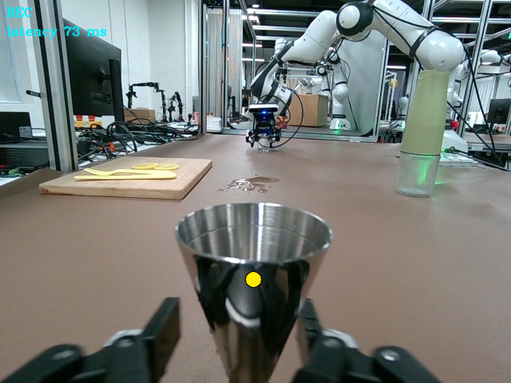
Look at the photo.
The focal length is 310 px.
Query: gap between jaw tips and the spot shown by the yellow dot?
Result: roughly 9.3 cm
